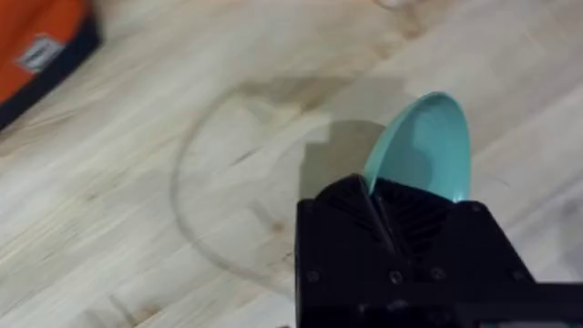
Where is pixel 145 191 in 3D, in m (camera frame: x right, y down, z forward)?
(-0.159, 0.027, 0.367)

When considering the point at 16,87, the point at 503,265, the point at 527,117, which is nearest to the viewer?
the point at 503,265

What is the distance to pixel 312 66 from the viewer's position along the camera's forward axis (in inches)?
14.06

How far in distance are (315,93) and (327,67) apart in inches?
1.18

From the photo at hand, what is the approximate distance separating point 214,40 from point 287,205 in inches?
7.67

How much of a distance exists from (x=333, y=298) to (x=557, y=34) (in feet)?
1.340

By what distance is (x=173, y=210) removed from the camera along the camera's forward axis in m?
0.368

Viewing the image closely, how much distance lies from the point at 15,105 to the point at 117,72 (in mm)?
107

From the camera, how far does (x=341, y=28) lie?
13.94 inches

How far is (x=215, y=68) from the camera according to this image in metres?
0.358

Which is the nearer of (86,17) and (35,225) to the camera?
(86,17)

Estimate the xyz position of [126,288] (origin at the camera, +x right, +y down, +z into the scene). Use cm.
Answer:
(-18.3, 13.6, 37.3)

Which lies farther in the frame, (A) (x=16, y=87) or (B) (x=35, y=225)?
(B) (x=35, y=225)

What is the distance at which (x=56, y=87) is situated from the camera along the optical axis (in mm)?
361

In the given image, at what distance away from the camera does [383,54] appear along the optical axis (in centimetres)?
35.5

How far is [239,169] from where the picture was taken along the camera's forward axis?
14.34 inches

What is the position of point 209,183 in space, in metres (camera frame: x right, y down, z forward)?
(-0.087, 0.018, 0.366)

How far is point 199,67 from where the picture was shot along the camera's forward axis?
14.11 inches

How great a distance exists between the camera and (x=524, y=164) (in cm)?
36.2

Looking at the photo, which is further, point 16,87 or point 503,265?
point 16,87

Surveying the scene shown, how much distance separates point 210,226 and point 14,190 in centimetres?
22.3

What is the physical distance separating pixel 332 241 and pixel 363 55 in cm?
27.1

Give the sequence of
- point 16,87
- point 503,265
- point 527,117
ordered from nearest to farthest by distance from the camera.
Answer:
point 503,265, point 16,87, point 527,117
